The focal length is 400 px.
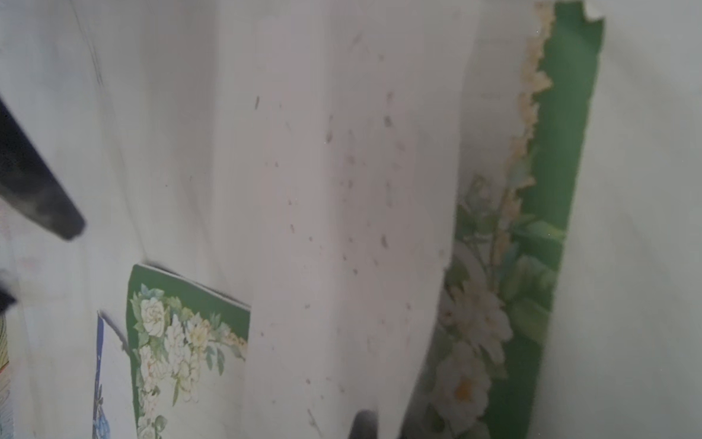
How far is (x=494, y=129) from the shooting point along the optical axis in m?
0.075

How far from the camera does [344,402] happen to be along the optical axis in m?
0.109

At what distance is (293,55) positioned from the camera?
110mm

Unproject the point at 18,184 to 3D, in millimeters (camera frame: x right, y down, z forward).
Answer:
(-54, -6, 70)

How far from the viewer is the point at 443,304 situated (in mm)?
87

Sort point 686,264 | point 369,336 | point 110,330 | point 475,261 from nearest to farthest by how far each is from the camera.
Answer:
1. point 686,264
2. point 475,261
3. point 369,336
4. point 110,330

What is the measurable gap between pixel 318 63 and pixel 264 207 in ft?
0.145

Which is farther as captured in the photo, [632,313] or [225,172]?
[225,172]

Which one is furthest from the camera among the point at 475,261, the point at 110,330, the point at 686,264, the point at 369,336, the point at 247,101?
the point at 110,330

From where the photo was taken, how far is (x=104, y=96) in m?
0.202

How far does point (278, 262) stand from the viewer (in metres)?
0.122

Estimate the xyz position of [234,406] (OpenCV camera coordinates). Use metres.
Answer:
(-0.041, 0.062, 0.146)

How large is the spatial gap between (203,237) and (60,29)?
17.6cm

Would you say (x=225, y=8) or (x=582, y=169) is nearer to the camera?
(x=582, y=169)

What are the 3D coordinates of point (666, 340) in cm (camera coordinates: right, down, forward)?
(5.0, 1.8, 6.0)

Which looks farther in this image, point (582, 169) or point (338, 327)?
point (338, 327)

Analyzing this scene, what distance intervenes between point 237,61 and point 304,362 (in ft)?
0.291

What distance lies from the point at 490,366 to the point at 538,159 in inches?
1.58

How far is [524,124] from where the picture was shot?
71 mm

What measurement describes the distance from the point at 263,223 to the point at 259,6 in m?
0.060

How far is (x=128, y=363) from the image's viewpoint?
20.6cm

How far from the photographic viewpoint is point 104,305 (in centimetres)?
22.4

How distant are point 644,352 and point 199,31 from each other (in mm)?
152
